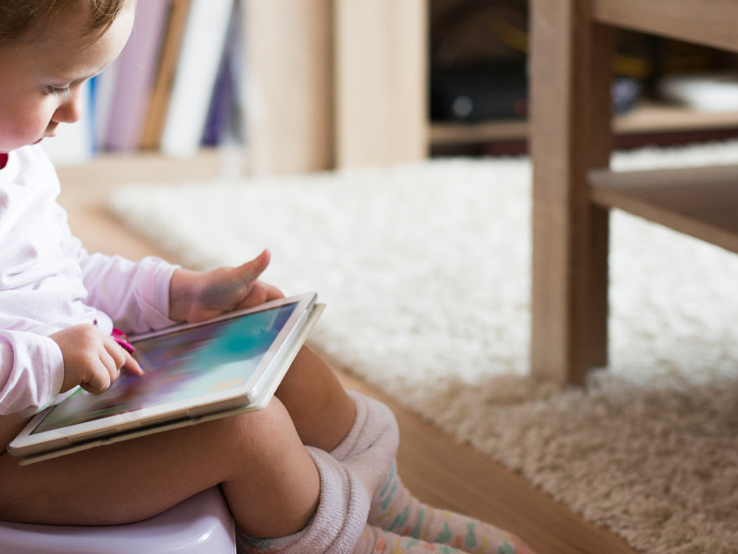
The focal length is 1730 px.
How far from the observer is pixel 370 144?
9.33ft

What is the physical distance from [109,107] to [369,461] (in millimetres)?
1564

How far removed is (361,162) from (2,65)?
5.73ft

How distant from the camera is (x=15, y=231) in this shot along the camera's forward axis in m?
1.20

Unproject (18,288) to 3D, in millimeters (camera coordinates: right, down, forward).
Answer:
(-244, 9, 1198)

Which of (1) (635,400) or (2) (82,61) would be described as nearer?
(2) (82,61)

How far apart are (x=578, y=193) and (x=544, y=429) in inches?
9.5

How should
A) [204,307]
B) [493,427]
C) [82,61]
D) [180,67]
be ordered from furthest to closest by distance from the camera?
[180,67]
[493,427]
[204,307]
[82,61]

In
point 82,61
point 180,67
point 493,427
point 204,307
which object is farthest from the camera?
point 180,67

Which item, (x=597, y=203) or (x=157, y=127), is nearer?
(x=597, y=203)

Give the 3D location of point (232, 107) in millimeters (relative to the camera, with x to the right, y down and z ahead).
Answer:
(-225, -280, 2842)

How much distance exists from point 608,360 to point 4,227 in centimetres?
82

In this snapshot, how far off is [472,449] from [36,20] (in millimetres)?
709

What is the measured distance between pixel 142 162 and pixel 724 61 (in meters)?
1.11

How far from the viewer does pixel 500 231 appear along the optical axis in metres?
2.43

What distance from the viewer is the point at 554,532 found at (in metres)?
1.47

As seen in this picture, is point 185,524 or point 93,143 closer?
point 185,524

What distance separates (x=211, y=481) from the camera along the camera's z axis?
46.4 inches

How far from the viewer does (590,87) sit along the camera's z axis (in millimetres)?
1721

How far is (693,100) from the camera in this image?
295 centimetres

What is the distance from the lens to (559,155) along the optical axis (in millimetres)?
1739

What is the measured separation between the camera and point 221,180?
2.80 metres

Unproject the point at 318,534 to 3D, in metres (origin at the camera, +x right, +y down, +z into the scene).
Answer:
(-0.04, 0.18, 1.22)
